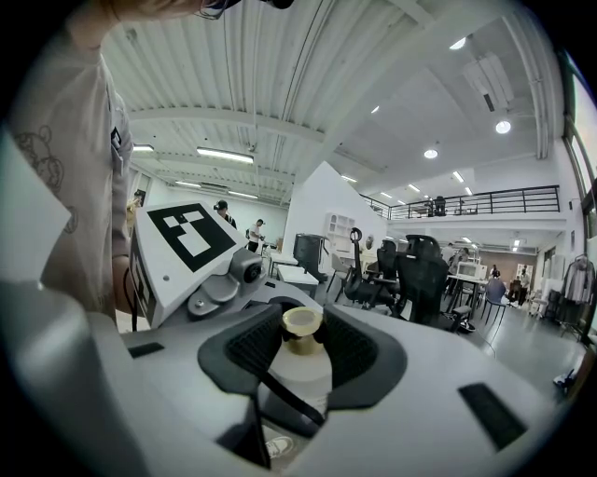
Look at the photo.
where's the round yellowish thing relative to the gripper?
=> between the two black fingers
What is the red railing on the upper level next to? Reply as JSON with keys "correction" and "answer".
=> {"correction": "the railing is black, not red", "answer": "it runs along the edge of the white upper level"}
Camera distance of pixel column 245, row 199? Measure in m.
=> 5.28 m
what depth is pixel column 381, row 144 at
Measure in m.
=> 4.12 m
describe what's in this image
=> A fisheye view from a gripper with black fingers around a round yellowish object, in a bright white open office with black office chairs, a few people and an upper level with a railing.
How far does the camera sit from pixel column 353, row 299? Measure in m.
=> 1.50 m
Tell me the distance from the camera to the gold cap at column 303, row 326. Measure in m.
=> 0.10 m
